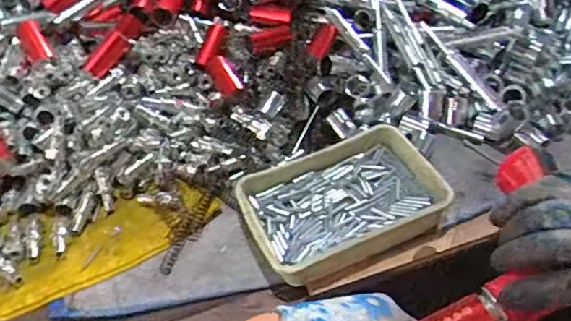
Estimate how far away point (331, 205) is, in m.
0.57
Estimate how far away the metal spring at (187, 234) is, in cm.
59.6
